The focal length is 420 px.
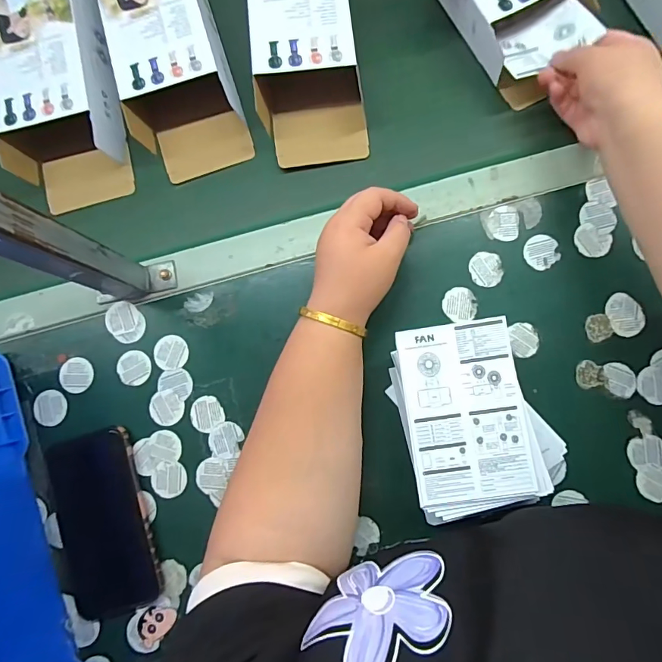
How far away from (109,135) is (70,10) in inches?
4.89

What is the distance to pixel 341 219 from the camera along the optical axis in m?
0.346

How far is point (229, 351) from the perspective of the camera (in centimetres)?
41.4

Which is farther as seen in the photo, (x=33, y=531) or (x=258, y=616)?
(x=33, y=531)

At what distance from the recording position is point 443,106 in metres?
0.427

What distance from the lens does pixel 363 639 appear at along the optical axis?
0.236m

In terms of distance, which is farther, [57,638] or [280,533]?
[57,638]

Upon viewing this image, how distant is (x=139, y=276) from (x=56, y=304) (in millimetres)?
96

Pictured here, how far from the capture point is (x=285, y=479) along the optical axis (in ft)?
1.049

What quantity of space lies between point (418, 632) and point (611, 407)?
263 millimetres

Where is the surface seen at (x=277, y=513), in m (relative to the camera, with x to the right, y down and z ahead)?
(-0.038, 0.134, 0.315)

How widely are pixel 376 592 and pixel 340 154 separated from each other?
38.1 centimetres

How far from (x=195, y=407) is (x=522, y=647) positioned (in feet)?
1.024

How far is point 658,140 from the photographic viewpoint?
282 mm

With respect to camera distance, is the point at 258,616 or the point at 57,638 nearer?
the point at 258,616

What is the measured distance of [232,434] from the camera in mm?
405

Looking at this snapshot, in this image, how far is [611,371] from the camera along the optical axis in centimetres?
37.3

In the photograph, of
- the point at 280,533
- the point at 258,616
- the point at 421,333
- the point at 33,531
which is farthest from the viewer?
the point at 33,531

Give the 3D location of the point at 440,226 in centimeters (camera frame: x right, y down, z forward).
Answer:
(10.7, -10.2, 40.3)

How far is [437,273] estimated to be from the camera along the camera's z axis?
15.66 inches

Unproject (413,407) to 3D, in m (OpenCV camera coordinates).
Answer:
(0.068, 0.063, 0.346)

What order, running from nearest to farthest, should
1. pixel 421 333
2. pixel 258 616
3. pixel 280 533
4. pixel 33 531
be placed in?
1. pixel 258 616
2. pixel 280 533
3. pixel 421 333
4. pixel 33 531

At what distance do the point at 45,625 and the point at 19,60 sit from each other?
0.513 metres
